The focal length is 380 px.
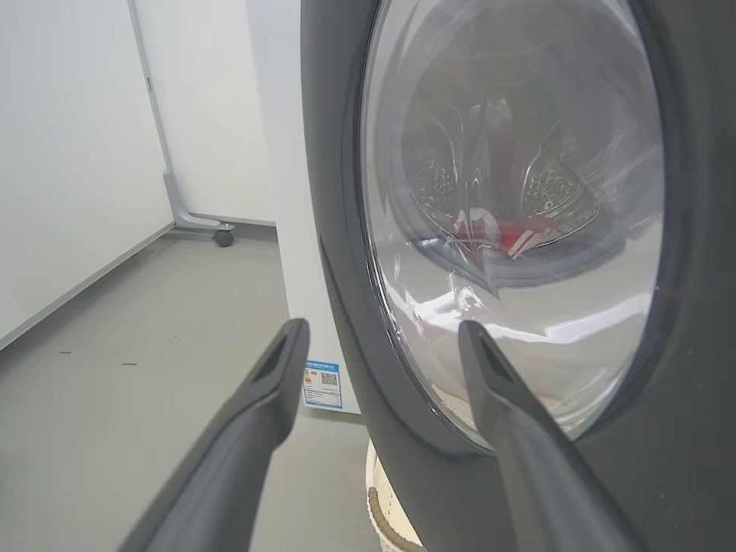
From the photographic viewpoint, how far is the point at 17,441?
61.7cm

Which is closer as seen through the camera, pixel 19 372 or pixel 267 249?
pixel 19 372

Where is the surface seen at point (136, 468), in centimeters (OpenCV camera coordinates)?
(-36.2, 30.1, 57.6)

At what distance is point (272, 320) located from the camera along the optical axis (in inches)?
36.06

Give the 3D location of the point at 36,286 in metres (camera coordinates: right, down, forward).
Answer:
(-0.720, 0.023, 0.825)

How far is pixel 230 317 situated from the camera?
93.6 centimetres

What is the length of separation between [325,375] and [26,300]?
2.292ft

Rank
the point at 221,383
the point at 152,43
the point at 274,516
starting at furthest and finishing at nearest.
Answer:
1. the point at 152,43
2. the point at 221,383
3. the point at 274,516

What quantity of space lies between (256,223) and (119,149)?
0.41 m

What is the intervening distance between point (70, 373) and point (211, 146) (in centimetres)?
71.5

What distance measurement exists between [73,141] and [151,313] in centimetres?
43.0

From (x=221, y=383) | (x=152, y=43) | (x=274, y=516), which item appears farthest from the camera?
(x=152, y=43)

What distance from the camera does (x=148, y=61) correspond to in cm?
106.4

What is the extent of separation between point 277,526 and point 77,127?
0.96m

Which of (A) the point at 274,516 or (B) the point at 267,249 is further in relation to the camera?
(B) the point at 267,249

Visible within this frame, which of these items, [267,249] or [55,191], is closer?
[55,191]

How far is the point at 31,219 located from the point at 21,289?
14.8cm

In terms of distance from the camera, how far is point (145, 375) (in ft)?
2.49

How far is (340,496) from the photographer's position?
534 mm

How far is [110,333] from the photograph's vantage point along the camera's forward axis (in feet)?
2.90

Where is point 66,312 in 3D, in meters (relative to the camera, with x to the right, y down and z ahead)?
(-0.759, 0.093, 0.955)

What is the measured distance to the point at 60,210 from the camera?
0.87 meters

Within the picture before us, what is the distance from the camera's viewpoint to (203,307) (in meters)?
0.97
